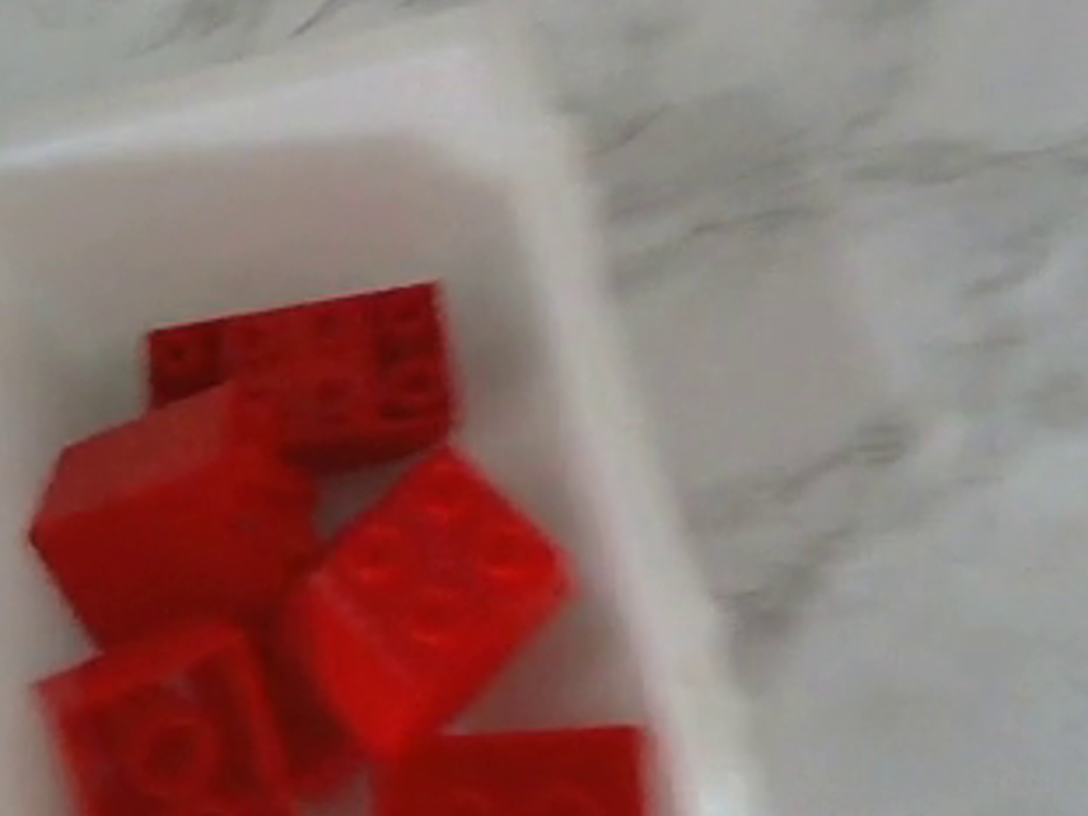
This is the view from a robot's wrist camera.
The red legos near (316, 579) is the target; the vertical direction the tray near (613, 408) needs to travel in the image is down.
For horizontal centring in the image, the red legos near (316, 579) has to move to the right.
If the robot picked up the tray near (613, 408), it would carry it to the red legos near (316, 579) by moving it to the left in the frame.
